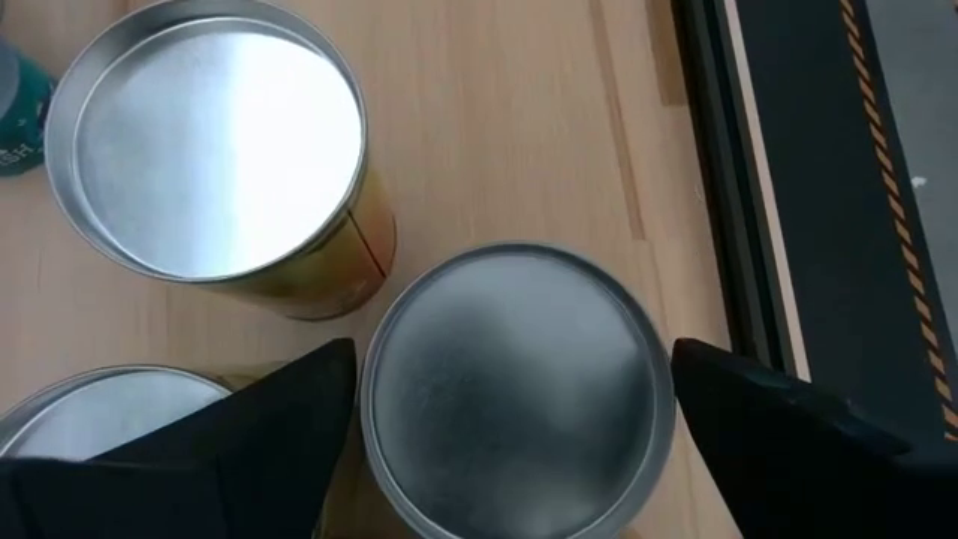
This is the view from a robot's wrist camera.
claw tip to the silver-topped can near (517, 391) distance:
0.7in
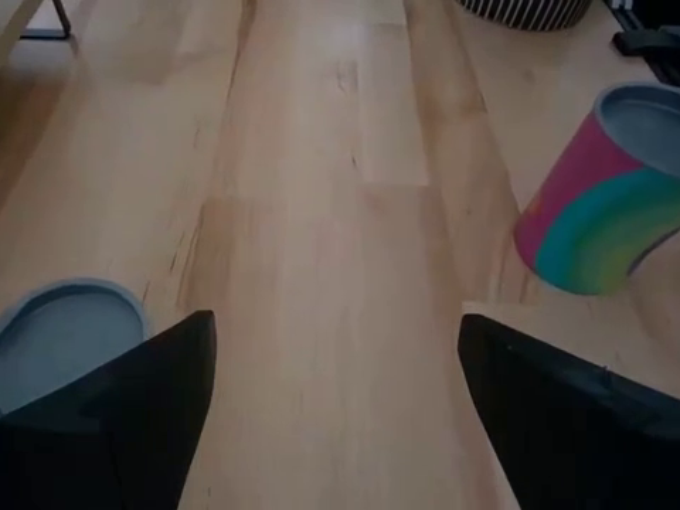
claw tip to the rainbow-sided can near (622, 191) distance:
5.9in
